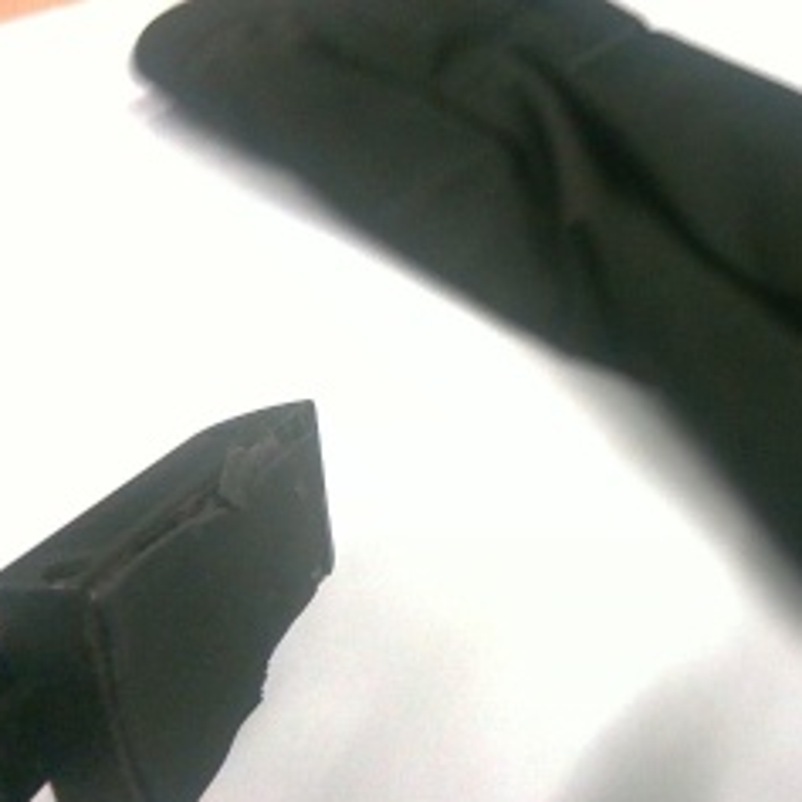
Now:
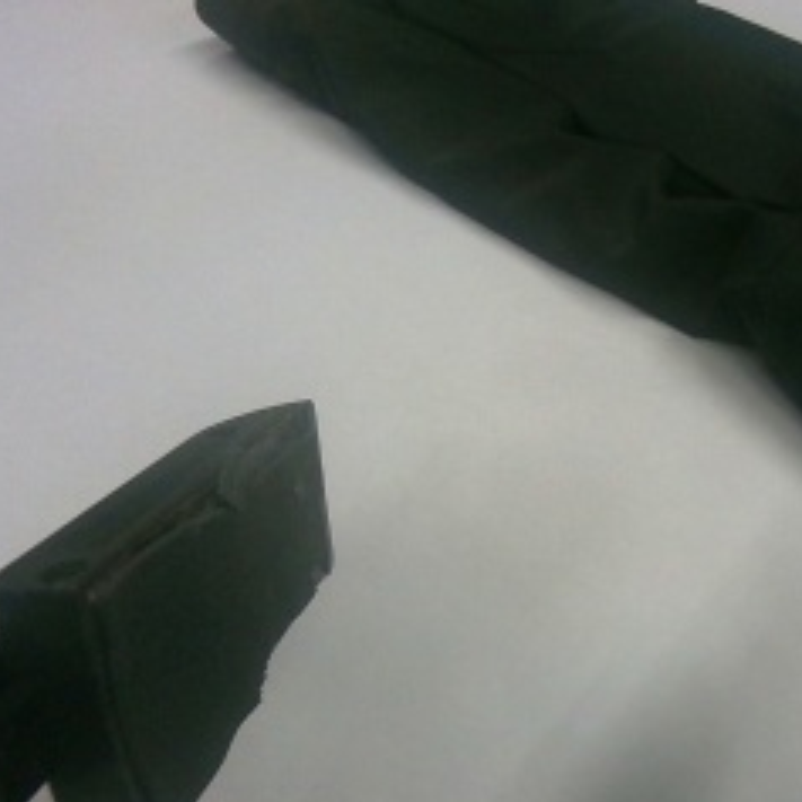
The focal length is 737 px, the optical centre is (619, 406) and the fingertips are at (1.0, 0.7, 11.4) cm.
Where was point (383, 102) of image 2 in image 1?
[330, 154]
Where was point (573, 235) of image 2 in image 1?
[523, 286]
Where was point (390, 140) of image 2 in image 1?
[341, 192]
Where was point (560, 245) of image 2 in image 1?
[512, 297]
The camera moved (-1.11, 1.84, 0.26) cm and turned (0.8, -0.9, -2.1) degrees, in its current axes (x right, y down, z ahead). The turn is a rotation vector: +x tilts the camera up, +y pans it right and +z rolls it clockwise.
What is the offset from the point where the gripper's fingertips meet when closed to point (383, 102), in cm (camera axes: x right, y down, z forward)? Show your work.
In image 1: (330, 154)
Lens distortion: small
Without the rotation = (330, 154) rotated by (-0.8, 0.9, 2.1) degrees = (354, 157)
Parallax in y = 157 - 102 = 55 px
Pixels from centre = 157 - 406 = -249 px
Depth = (focal length * move down - pixels from centre * move ahead) / parallax = (737 * 1.84 - (-249) * 0.26) / 55 = (1356.08 - (-64.74)) / 55 = 1420.82 / 55 = 25.8 cm
Right of the camera ≈ -8.3 cm
Down from the camera ≈ -10.8 cm
From the fingertips = (right, down, depth) - fingertips = (-8.3, -10.8, 25.8) - (1.0, 0.7, 11.4) = (-9.3, -11.5, 14.4) cm
Between the fingers? no
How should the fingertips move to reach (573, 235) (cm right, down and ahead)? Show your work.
In image 1: (523, 286)
Lens distortion: small
Without the rotation = (523, 286) rotated by (-0.8, 0.9, 2.1) degrees = (539, 294)
Parallax in y = 294 - 235 = 59 px
Pixels from centre = 294 - 406 = -112 px
Depth = (focal length * move down - pixels from centre * move ahead) / parallax = (737 * 1.84 - (-112) * 0.26) / 59 = (1356.08 - (-29.12)) / 59 = 1385.2 / 59 = 23.5 cm
Right of the camera = (x - centre x) * depth / focal length = (573 - 619) * 23.5 / 737 = -1.5 cm
Down from the camera = (y - centre y) * depth / focal length = (235 - 406) * 23.5 / 737 = -5.5 cm
From the fingertips = (right, down, depth) - fingertips = (-1.5, -5.5, 23.5) - (1.0, 0.7, 11.4) = (-2.5, -6.2, 12.1) cm
Between the fingers? no
